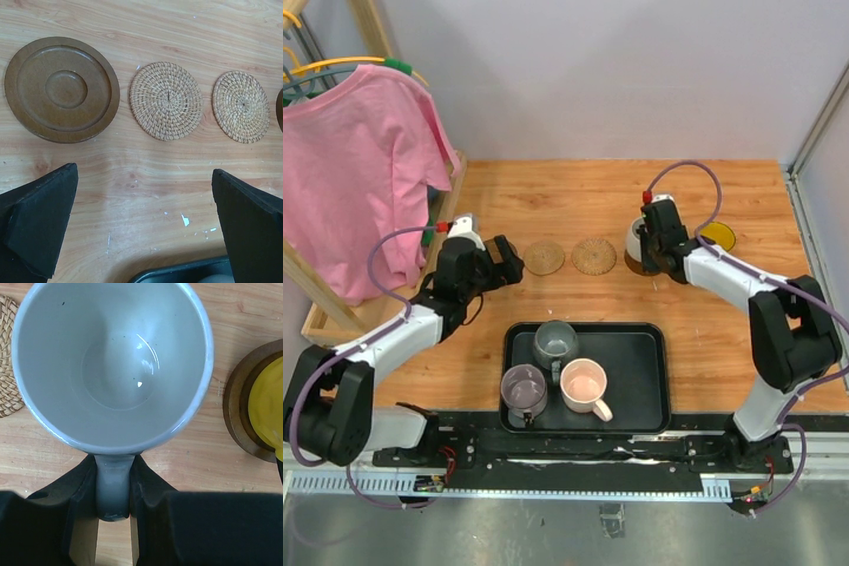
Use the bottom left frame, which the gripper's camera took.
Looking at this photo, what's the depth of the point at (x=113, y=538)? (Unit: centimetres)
approx. 22.1 cm
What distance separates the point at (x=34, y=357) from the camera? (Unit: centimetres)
approx. 9.6 cm
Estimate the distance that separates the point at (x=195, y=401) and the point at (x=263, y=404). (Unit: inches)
approx. 4.2 in
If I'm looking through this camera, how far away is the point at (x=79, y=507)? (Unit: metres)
approx. 0.081 m
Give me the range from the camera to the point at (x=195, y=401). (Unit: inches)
approx. 3.7 in
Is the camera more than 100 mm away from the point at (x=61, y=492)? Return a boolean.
false
